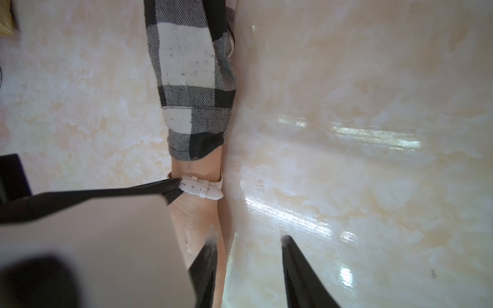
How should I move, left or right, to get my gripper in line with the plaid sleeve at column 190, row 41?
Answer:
left
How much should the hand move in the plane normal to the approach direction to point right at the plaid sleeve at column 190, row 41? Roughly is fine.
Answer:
Move 0.04 m to the left and 0.10 m up.
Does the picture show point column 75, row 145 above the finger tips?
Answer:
Yes.
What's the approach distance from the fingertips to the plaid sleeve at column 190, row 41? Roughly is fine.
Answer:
Close to 0.08 m.
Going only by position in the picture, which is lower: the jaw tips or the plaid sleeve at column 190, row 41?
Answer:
The jaw tips are lower in the picture.
